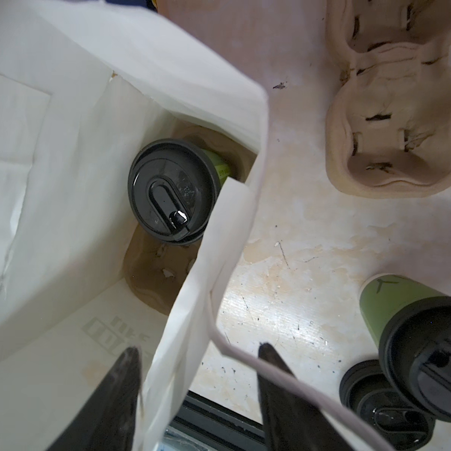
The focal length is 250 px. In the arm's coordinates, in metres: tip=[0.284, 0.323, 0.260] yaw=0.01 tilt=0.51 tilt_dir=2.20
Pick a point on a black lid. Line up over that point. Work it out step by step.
Black lid: pixel (369, 395)
Spot straight below the gripper: (252, 243)
Offset right in the picture ≈ 0.132 m
Offset up in the picture ≈ -0.150 m
Picture right, in the arm's axes = (cos(yaw), sin(yaw)) = (cos(0.01), sin(0.01)) = (1.000, 0.010)
Picture up, in the arm's axes = (-sin(yaw), cos(yaw)) = (-0.010, 1.000)
Move = offset right * picture right + offset up * picture up = 0.132 * (1.000, 0.010) + (-0.150) * (-0.010, 1.000) = (0.134, -0.149) m
Target = tip + move = (0.284, 0.323) + (0.134, -0.149) = (0.418, 0.174) m
Distance to move = sqrt(0.134^2 + (-0.149)^2) = 0.200 m
Already lined up (within 0.02 m)? 0.200 >= 0.02, so no
